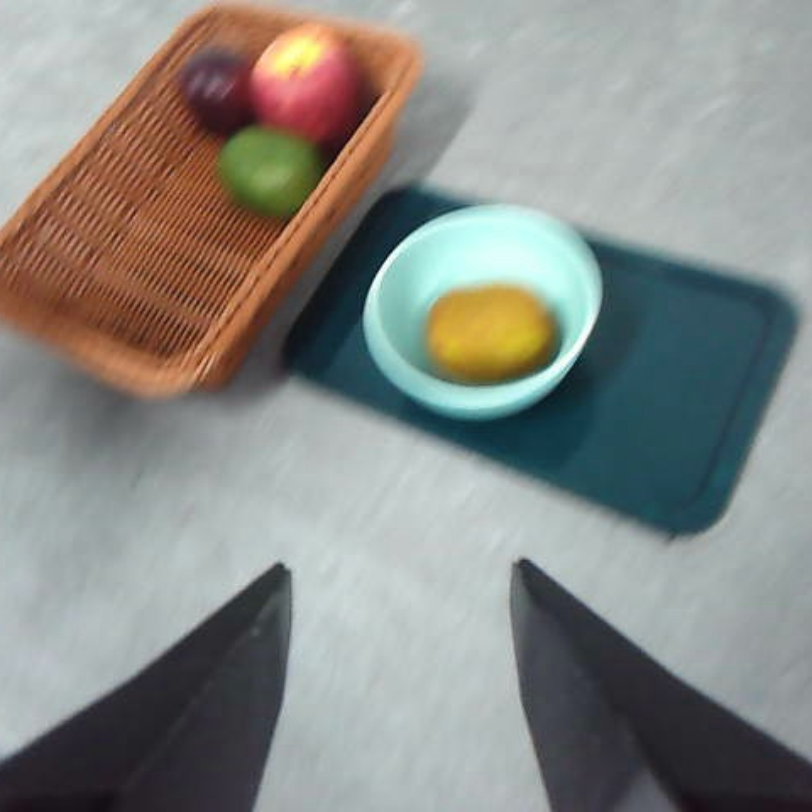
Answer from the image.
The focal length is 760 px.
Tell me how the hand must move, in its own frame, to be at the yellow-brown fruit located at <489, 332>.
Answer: right: 4.8 centimeters, down: 3.7 centimeters and forward: 28.1 centimeters
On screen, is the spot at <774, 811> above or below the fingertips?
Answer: below
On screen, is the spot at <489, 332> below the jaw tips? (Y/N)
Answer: N
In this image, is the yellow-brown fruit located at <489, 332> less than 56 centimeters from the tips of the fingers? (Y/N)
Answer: Y
